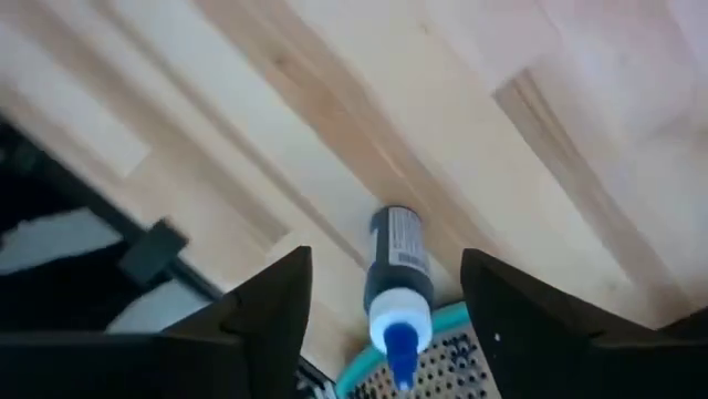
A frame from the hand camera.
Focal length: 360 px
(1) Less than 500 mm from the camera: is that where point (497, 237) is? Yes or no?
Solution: Yes.
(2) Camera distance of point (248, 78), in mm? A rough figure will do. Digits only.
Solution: 203
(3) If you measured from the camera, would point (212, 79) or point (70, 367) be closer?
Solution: point (70, 367)
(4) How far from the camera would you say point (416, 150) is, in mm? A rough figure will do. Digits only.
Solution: 213
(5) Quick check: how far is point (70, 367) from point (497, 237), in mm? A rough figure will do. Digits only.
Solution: 232
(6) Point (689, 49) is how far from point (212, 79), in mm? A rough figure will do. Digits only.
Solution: 252
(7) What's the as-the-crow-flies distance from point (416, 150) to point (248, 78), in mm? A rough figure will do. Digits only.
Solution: 105
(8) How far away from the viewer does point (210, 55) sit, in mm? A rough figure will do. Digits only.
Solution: 200
